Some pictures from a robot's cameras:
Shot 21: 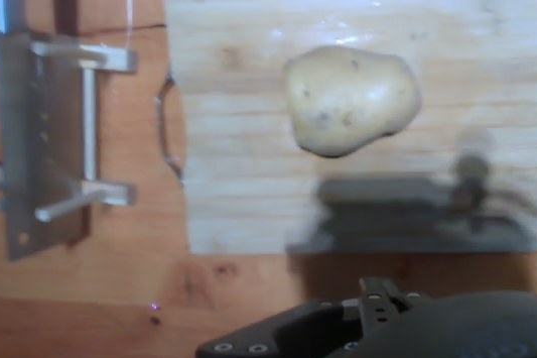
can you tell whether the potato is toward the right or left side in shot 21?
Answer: Right
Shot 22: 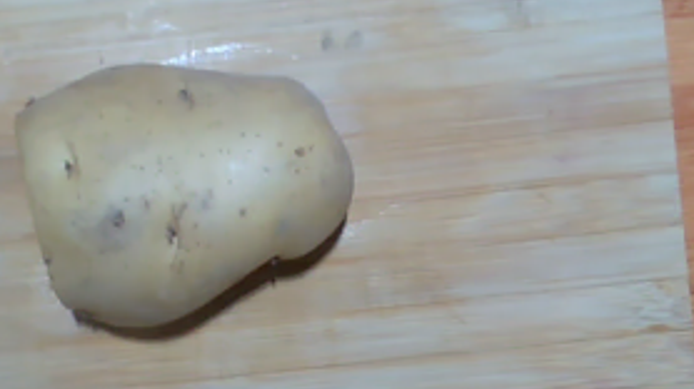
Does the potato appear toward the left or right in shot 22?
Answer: Left
